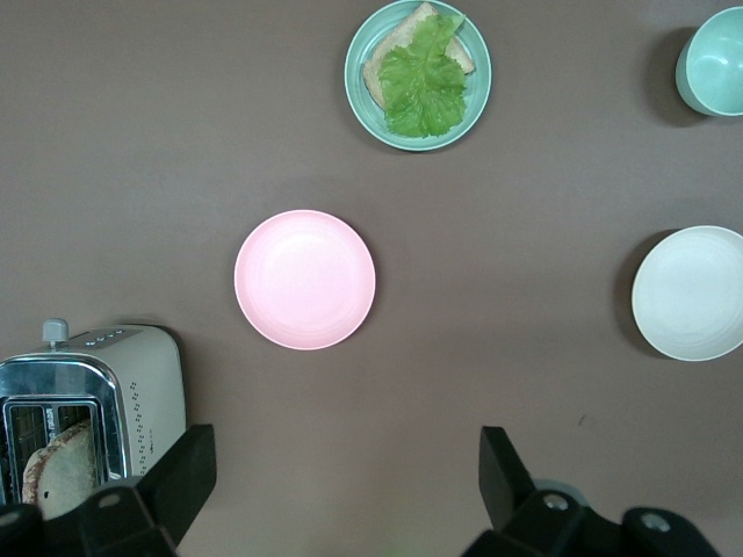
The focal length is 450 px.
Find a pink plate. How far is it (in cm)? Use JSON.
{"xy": [305, 283], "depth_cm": 65.8}
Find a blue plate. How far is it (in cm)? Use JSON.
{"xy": [380, 23], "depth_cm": 60.4}
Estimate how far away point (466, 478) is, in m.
0.699
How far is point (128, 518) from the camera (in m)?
0.101
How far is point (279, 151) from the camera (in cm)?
63.9
